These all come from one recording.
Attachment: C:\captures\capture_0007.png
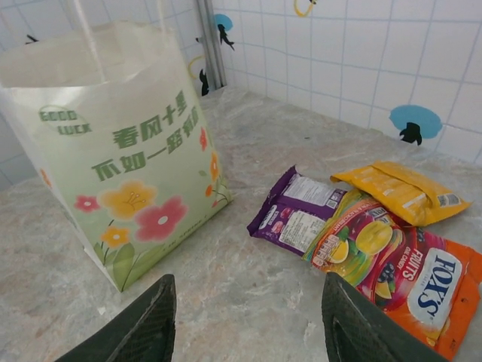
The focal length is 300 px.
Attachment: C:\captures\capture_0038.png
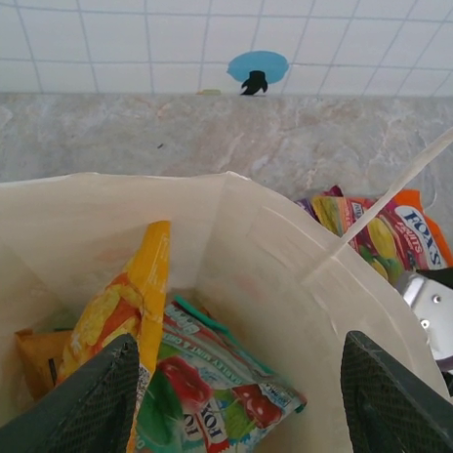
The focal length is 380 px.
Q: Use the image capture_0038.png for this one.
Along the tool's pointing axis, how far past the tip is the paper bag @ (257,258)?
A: Close to 11.0 cm.
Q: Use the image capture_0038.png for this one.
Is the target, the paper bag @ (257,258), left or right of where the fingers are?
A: It's right for the paper bag @ (257,258).
